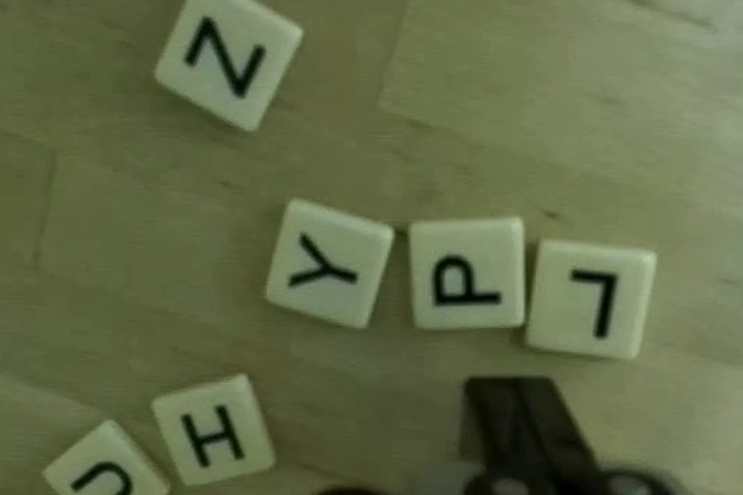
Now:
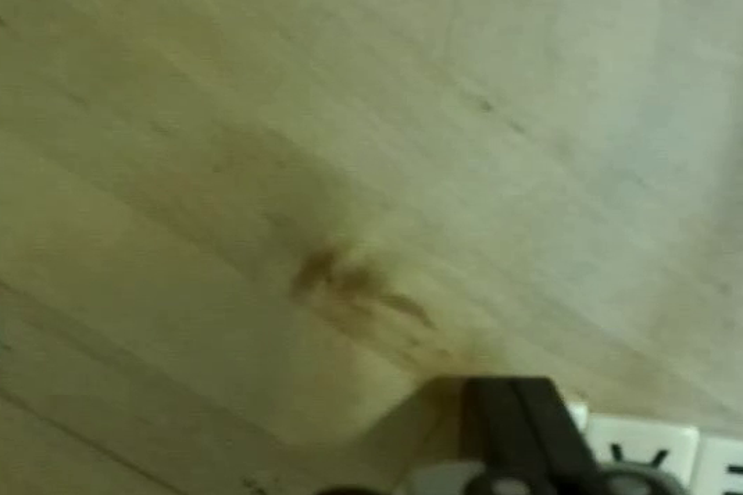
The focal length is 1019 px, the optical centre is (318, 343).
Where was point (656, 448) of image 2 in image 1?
out of view
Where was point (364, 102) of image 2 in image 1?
out of view
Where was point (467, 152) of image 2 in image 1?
out of view
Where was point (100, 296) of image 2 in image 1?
[679, 445]
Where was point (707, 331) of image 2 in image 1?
out of view
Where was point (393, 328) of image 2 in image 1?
out of view
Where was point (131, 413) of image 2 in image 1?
out of view
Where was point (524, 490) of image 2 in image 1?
on the gripper
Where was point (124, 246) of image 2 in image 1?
[699, 395]
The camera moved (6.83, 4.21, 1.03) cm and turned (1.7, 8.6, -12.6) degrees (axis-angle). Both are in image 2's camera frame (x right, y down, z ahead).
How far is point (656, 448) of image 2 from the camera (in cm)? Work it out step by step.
Same point in image 1: out of view, so can't triangulate
Estimated depth ≈ 17.3 cm
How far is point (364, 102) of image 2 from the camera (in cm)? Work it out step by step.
Same point in image 1: out of view, so can't triangulate
Estimated depth ≈ 16.4 cm
